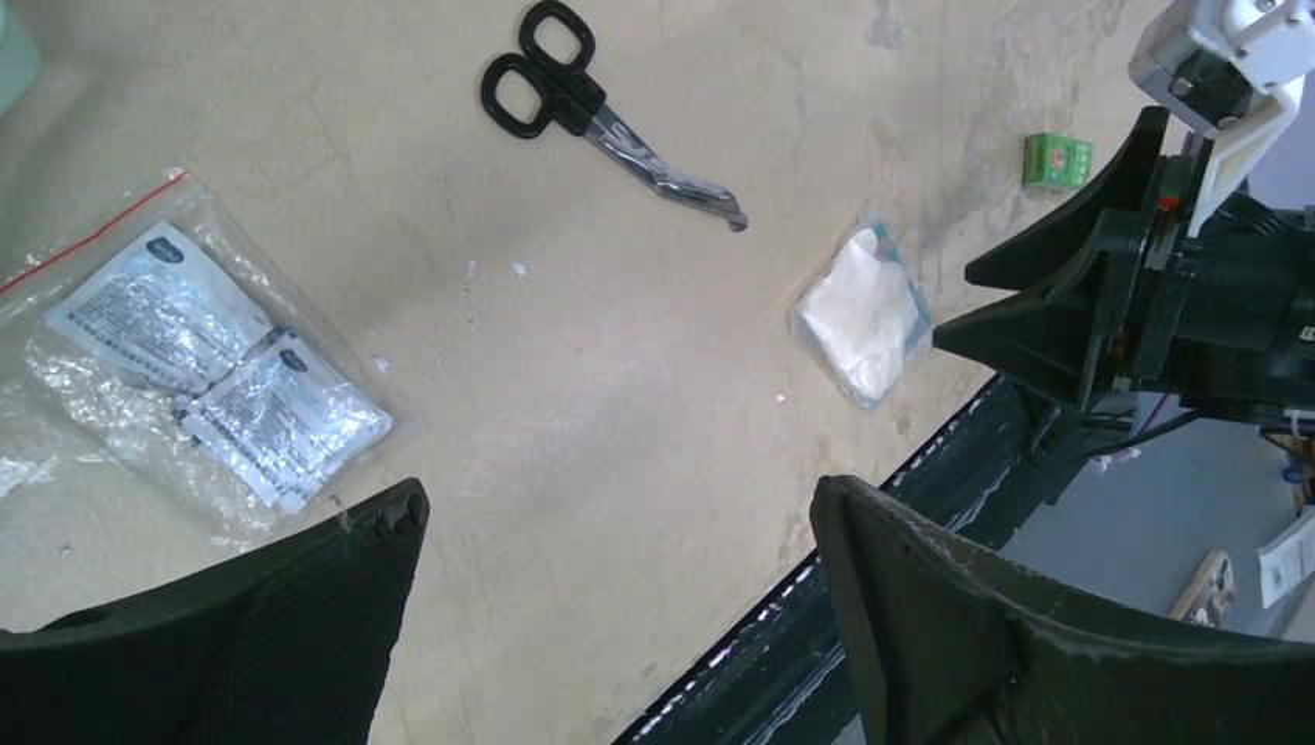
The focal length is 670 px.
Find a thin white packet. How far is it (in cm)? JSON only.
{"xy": [162, 317], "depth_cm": 22.6}
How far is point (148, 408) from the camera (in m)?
0.229
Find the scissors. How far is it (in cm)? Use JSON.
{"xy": [572, 97], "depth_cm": 29.8}
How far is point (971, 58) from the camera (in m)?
0.437
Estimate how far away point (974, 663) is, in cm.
8.7
